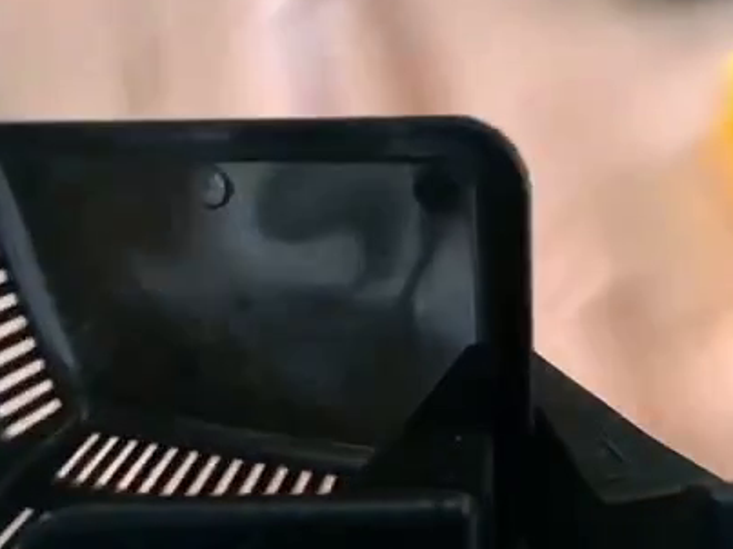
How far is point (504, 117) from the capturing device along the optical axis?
1.166ft

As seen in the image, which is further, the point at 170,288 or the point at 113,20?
the point at 113,20

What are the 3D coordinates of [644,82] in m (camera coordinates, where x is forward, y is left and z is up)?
(0.352, -0.176, 0.122)

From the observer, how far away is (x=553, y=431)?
0.069 m

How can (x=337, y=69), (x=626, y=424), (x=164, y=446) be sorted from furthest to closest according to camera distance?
(x=337, y=69) > (x=164, y=446) > (x=626, y=424)

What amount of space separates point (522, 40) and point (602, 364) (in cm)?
21.4

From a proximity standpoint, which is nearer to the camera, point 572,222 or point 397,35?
point 572,222

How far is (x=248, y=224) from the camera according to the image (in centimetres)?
15.2

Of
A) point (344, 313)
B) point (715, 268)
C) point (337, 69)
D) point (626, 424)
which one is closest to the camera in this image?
point (626, 424)

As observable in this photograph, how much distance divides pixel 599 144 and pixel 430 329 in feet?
0.829

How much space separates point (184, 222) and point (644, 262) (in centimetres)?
25.7

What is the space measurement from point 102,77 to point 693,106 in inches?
14.77

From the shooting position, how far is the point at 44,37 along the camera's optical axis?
0.414 meters

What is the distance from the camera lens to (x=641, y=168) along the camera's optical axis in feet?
1.096

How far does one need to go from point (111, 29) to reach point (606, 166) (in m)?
0.333

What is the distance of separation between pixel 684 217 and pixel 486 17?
0.183 meters

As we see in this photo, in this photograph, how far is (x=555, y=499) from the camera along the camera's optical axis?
6.8cm

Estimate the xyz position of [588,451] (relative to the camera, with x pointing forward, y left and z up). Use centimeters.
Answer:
(6.3, -2.5, -2.0)

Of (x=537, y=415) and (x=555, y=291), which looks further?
(x=555, y=291)

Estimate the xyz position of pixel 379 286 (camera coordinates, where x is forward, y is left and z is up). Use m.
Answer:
(0.145, -0.004, -0.003)

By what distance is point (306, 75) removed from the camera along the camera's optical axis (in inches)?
15.06

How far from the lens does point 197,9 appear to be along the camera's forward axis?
1.341ft

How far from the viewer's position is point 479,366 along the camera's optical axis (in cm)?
9.2
